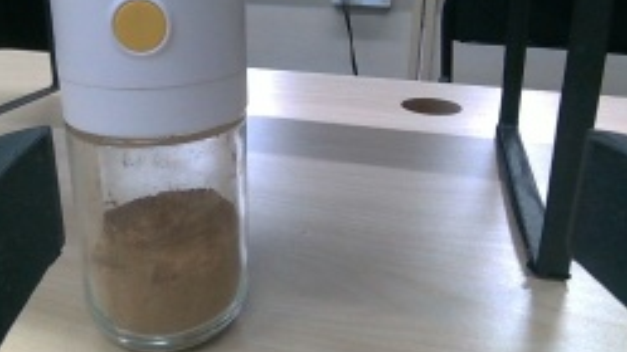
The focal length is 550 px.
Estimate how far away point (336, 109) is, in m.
0.56
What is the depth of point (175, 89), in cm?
18.8
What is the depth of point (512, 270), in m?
0.29
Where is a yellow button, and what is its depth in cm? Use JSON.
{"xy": [139, 21], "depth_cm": 17.8}
